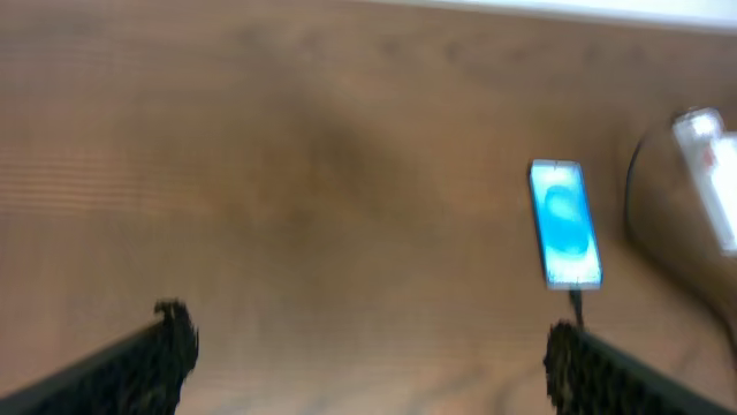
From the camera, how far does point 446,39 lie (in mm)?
556

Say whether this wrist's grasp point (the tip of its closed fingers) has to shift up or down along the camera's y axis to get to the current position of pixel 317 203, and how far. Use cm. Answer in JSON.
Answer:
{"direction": "up", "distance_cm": 3.9}

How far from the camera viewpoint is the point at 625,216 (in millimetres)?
503

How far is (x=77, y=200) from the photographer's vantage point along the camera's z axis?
1.299 ft

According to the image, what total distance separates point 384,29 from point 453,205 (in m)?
0.28

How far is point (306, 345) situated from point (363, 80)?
342 millimetres

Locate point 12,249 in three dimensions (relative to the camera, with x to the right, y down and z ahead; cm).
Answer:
(-35.9, 4.1, 37.0)

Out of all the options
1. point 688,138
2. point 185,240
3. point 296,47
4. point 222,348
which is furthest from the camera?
point 688,138

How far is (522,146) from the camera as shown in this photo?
51.3 cm

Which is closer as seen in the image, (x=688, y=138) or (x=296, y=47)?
(x=296, y=47)

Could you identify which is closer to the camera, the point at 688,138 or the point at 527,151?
the point at 527,151

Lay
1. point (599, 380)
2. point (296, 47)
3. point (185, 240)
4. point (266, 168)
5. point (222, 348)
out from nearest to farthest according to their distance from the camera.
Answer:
point (599, 380), point (222, 348), point (185, 240), point (266, 168), point (296, 47)

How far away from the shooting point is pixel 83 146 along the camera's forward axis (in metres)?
0.42

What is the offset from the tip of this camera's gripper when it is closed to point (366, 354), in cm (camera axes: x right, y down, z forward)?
(-0.4, 12.0, 29.6)

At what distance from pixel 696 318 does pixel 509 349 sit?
262 millimetres

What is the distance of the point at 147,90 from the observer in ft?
1.48

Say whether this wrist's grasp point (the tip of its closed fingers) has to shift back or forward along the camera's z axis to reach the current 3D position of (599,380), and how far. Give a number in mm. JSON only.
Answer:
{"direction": "back", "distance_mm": 20}

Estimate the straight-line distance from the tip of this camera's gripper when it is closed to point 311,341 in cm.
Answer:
31.6

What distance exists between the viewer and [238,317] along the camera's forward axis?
0.38m

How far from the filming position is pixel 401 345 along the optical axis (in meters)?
0.40

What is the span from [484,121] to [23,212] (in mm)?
548

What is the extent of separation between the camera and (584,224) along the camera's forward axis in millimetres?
480

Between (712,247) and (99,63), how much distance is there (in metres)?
0.84

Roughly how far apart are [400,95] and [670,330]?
45.2cm

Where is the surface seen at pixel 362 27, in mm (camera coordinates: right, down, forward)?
(-13, -260, 537)

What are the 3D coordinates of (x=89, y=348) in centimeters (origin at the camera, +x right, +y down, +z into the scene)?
(-26.9, 13.4, 35.2)

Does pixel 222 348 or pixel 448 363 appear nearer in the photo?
pixel 222 348
